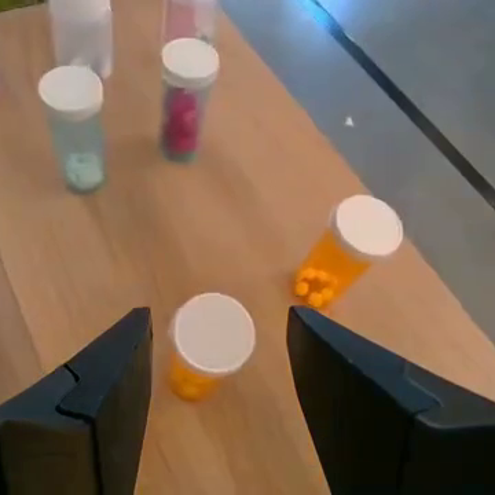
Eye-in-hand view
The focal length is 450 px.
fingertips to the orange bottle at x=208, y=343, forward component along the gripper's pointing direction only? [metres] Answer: 0.022 metres
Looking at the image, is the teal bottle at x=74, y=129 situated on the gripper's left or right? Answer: left
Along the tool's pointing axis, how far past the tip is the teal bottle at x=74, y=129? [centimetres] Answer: 9.7 centimetres
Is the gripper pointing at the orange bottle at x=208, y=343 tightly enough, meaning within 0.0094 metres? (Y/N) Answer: N
